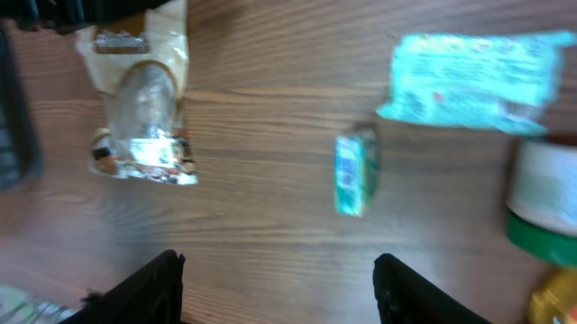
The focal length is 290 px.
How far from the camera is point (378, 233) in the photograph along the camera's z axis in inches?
12.48

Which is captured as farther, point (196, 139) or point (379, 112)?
point (196, 139)

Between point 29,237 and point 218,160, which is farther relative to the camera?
point 29,237

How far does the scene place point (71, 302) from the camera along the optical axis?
23.70 inches

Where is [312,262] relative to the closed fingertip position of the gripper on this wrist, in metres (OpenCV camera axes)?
(0.032, 0.090, 0.263)

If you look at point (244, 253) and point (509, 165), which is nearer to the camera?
point (509, 165)

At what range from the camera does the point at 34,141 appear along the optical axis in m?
0.503

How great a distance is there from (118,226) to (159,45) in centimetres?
31.0

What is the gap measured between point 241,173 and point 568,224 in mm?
300

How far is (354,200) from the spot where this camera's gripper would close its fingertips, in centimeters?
17.9

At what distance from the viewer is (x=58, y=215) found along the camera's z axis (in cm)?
54.2

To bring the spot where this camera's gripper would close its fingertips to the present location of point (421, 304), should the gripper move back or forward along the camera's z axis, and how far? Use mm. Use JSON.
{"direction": "back", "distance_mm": 30}

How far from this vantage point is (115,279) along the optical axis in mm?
522

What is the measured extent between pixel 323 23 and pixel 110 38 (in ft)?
0.823

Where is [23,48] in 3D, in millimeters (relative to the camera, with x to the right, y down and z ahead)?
(-415, -178, 459)

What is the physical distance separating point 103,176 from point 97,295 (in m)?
0.261

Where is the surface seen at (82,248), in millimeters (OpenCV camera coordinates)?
(-378, 164, 538)

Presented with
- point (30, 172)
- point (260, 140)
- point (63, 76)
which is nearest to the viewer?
point (260, 140)

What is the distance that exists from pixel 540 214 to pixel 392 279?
0.199m

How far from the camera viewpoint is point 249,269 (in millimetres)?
399

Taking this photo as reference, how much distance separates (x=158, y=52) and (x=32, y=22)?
0.149m

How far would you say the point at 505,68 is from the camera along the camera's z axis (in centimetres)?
22.2

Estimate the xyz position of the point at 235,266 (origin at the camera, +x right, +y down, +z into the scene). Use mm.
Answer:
(-70, 148, 406)

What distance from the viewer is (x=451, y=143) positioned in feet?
0.883

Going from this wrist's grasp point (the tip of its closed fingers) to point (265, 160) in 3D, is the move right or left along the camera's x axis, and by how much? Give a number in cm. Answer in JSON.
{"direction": "left", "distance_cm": 2.4}

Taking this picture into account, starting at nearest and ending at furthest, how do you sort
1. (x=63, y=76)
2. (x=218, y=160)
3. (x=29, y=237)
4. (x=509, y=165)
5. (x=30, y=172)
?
(x=509, y=165)
(x=218, y=160)
(x=63, y=76)
(x=30, y=172)
(x=29, y=237)

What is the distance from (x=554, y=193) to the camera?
0.199 meters
